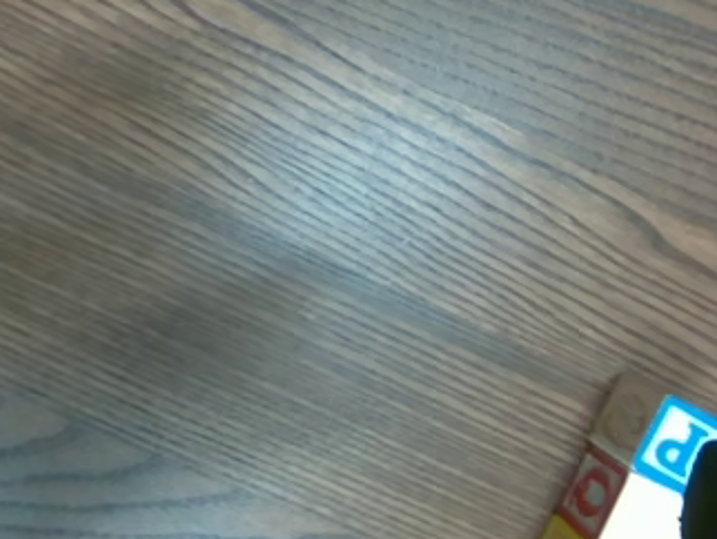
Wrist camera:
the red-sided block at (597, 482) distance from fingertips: 21.3 centimeters
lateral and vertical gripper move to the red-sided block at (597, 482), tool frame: 11.2 centimeters right, 12.9 centimeters down
